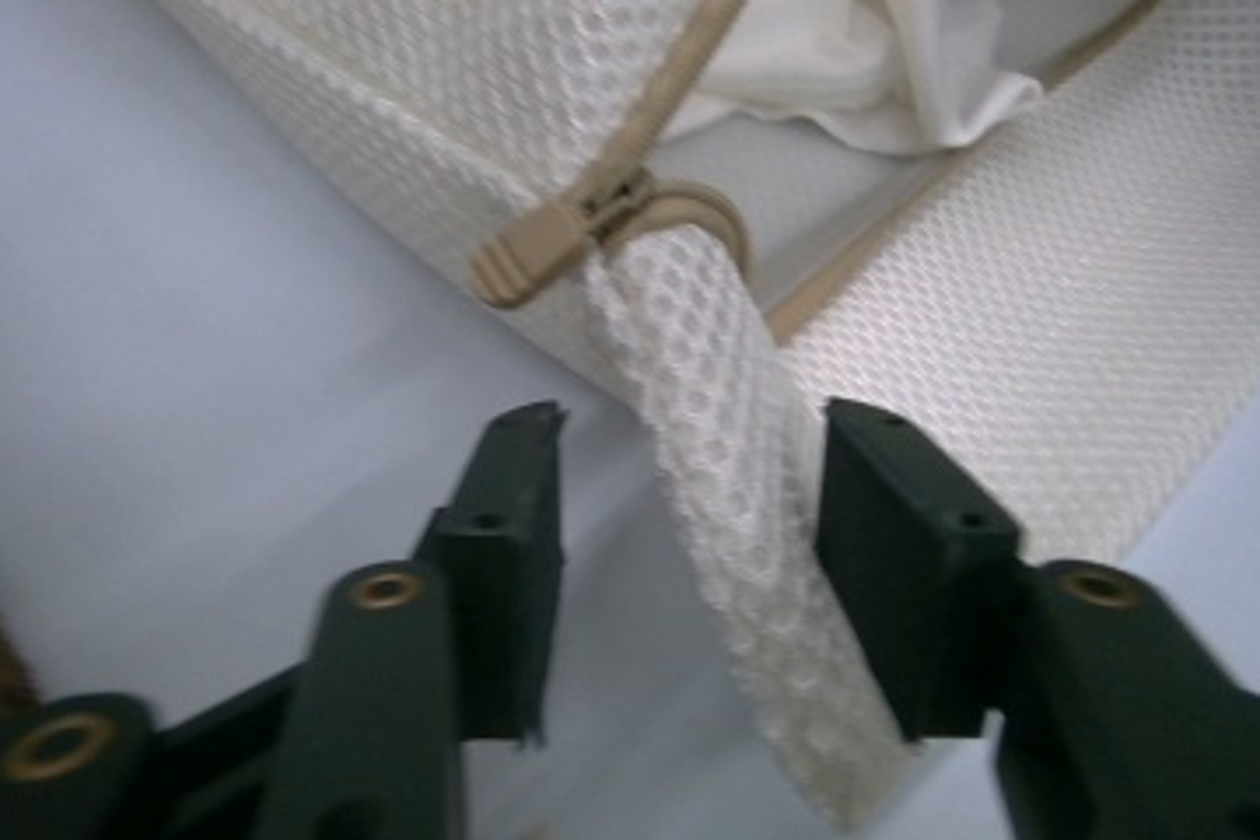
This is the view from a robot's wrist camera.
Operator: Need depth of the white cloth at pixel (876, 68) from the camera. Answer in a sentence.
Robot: The distance between the lens and the white cloth at pixel (876, 68) is 6.9 inches.
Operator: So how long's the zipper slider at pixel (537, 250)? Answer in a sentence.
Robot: The longest side of the zipper slider at pixel (537, 250) is approximately 1.0 inches.
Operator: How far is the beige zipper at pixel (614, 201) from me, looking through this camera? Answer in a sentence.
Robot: The picture puts the beige zipper at pixel (614, 201) at a depth of 3.5 inches.
